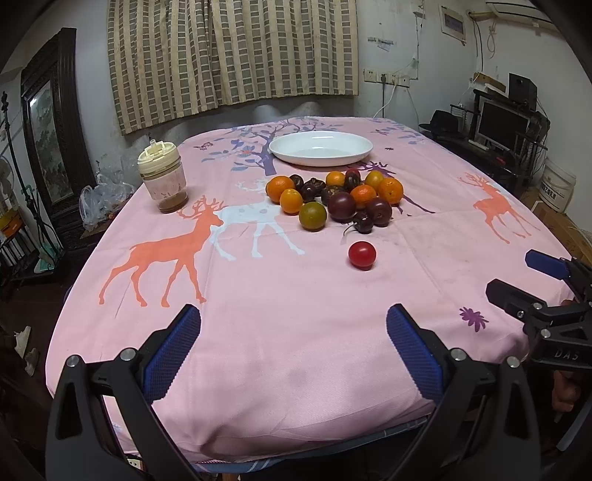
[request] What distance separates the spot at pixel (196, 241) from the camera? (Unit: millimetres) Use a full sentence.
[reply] The spot at pixel (196, 241) lies at roughly 309 mm from the camera.
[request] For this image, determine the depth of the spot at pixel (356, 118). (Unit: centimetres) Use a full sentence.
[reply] The camera is separated from the spot at pixel (356, 118) by 85.4 cm.
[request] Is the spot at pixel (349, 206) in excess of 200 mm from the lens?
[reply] yep
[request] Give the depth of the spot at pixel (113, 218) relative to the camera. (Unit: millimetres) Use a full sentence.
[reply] Along the camera's viewing axis, the spot at pixel (113, 218) is 926 mm out.
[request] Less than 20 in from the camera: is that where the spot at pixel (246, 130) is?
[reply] nope
